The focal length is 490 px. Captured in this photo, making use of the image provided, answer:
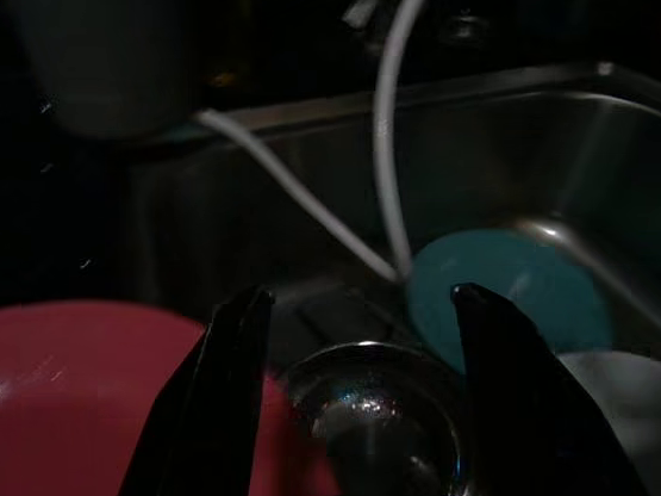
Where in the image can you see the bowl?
[386, 439]

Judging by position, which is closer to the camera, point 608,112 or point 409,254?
point 409,254

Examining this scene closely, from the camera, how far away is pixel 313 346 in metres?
0.46

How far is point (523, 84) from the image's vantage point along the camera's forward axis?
47.2 cm

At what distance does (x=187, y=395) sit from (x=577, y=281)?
0.53 metres

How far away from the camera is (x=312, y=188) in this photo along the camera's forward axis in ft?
1.43

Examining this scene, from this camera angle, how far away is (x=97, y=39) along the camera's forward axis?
0.29 meters

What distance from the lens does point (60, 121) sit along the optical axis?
1.133 ft

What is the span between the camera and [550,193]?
1.797 ft

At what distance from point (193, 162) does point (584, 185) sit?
42.1 cm

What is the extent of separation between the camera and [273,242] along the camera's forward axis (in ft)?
1.46

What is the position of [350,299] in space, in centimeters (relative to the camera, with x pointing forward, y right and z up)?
(49.4, 2.0, -5.2)

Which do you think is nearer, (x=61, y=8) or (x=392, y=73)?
(x=61, y=8)

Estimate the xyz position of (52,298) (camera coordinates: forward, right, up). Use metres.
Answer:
(0.232, -0.134, -0.024)

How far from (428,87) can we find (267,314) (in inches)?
15.25

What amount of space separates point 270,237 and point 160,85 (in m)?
0.16

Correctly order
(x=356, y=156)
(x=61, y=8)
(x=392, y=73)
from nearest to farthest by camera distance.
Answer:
(x=61, y=8) < (x=392, y=73) < (x=356, y=156)

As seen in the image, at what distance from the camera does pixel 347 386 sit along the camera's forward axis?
398mm
